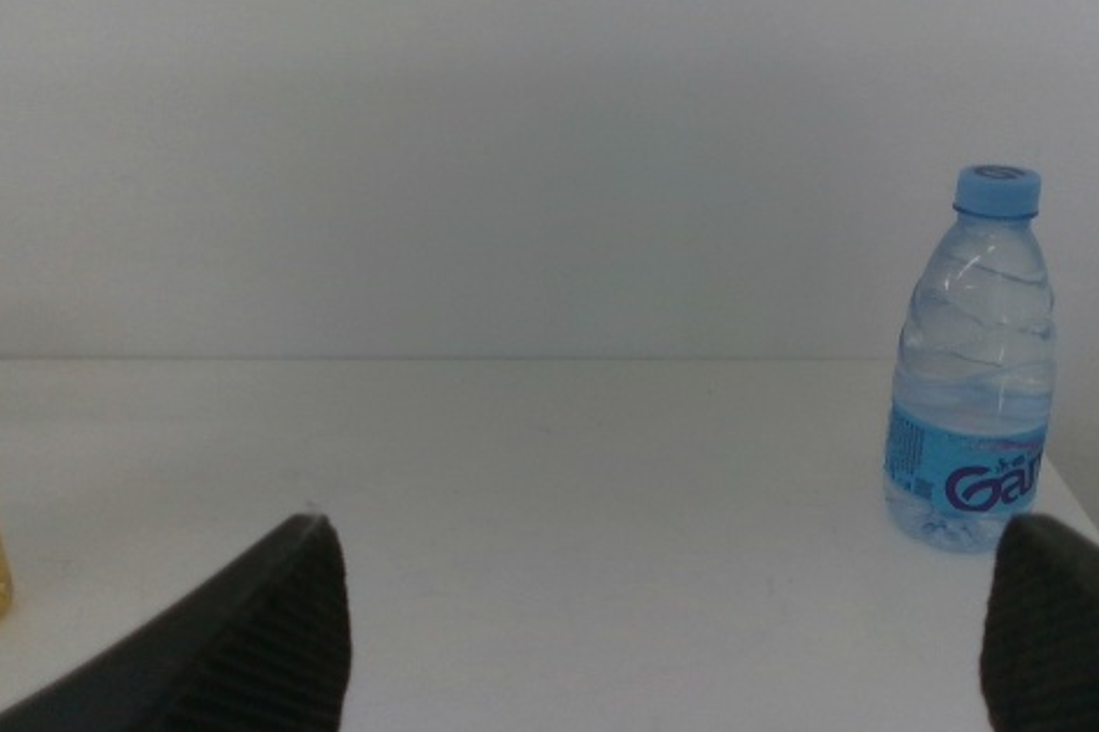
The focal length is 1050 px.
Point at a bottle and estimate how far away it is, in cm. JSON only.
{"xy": [972, 375], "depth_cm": 43.7}
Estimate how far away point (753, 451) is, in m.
0.546
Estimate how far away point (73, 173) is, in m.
0.626
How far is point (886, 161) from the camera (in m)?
0.610
